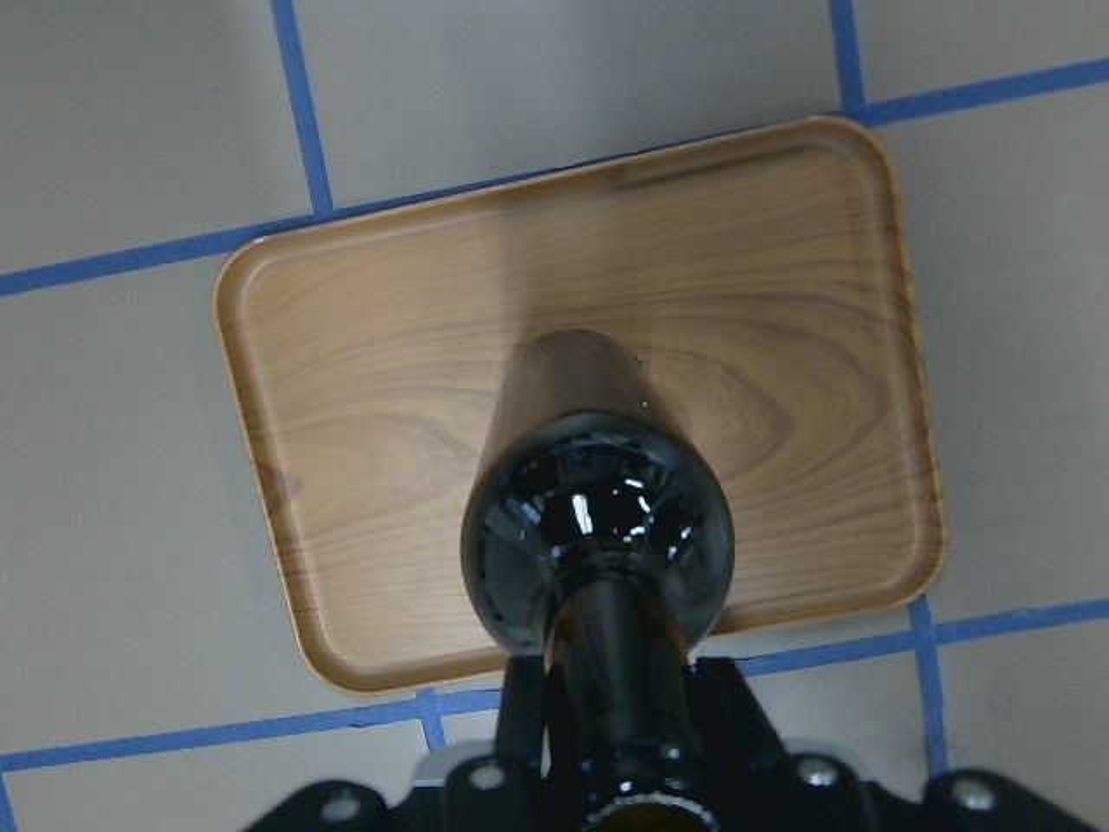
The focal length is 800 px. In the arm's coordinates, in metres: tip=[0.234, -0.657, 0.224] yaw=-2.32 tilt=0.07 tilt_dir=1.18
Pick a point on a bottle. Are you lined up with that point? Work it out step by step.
Bottle: pixel (600, 539)
Spot straight below the gripper: (617, 478)
Offset right in the picture ≈ -0.004 m
Offset up in the picture ≈ 0.026 m, after correcting for the viewing angle (in raw pixels, the point is below the landing spot)
Picture right, in the arm's axes = (cos(yaw), sin(yaw)) = (cos(-2.32), sin(-2.32)) = (-0.681, -0.732)
Picture up, in the arm's axes = (-sin(yaw), cos(yaw)) = (0.732, -0.681)
Move = offset right × picture right + offset up × picture up = -0.004 × (-0.681, -0.732) + 0.026 × (0.732, -0.681) = (0.022, -0.015) m
Target = tip + move = (0.234, -0.657) + (0.022, -0.015) = (0.256, -0.672) m
Length of the move = √(0.022² + (-0.015)²) = 0.027 m
Lined up (within 0.02 m)? 0.027 ≥ 0.02, so no
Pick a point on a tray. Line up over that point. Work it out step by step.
Tray: pixel (383, 347)
Spot straight below the gripper: (617, 478)
Offset right in the picture ≈ -0.108 m
Offset up in the picture ≈ 0.063 m
Picture right, in the arm's axes = (cos(yaw), sin(yaw)) = (cos(-2.32), sin(-2.32)) = (-0.681, -0.732)
Picture up, in the arm's axes = (-sin(yaw), cos(yaw)) = (0.732, -0.681)
Move = offset right × picture right + offset up × picture up = -0.108 × (-0.681, -0.732) + 0.063 × (0.732, -0.681) = (0.120, 0.036) m
Target = tip + move = (0.234, -0.657) + (0.120, 0.036) = (0.354, -0.621) m
Length of the move = √(0.120² + 0.036²) = 0.125 m
Lined up to begin with (within 0.02 m)? 0.125 ≥ 0.02, so no
